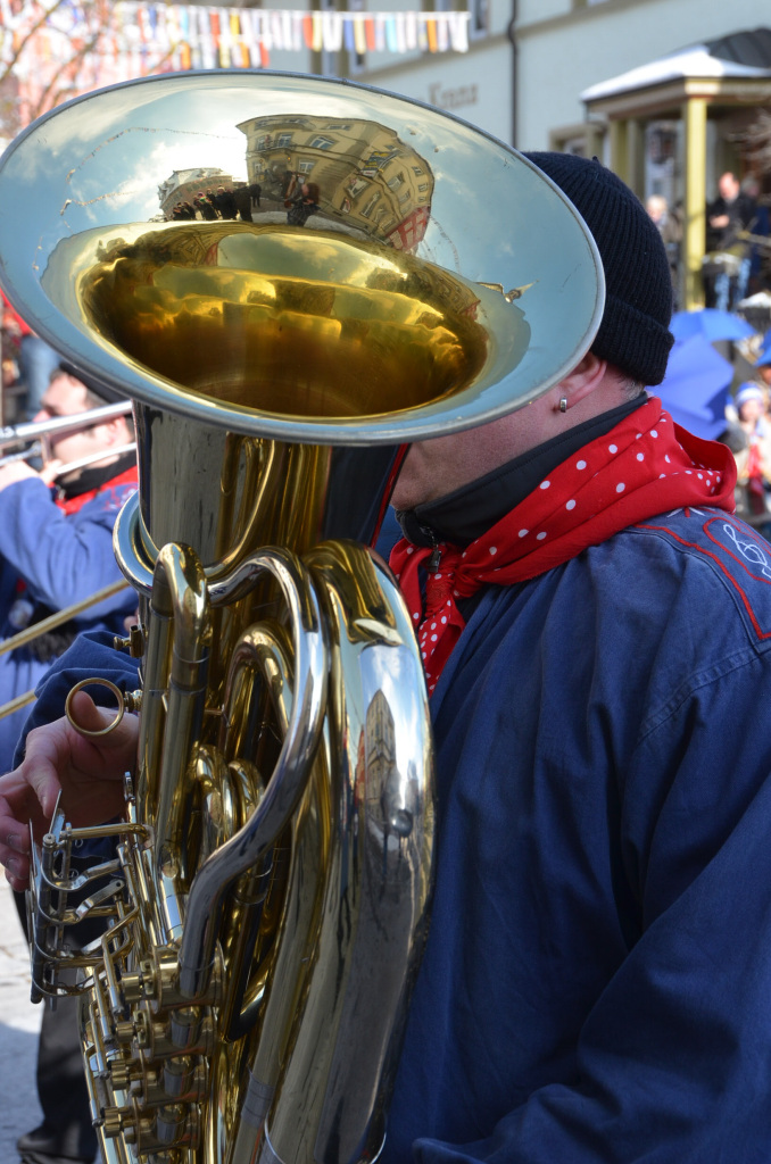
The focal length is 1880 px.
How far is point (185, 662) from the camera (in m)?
1.810
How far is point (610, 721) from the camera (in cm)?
179.8
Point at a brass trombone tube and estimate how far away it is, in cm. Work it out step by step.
Location: (93, 458)
Opposite edges: (0, 467), (135, 446)
Size in the image = sqrt((135 - 0)^2 + (467 - 446)^2) = 137 px
Actual size: about 24.7 cm
Distance = focal length * actual size / size in the image = 1880 * 24.7 / 137 = 338.9 cm
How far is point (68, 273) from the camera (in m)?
1.794
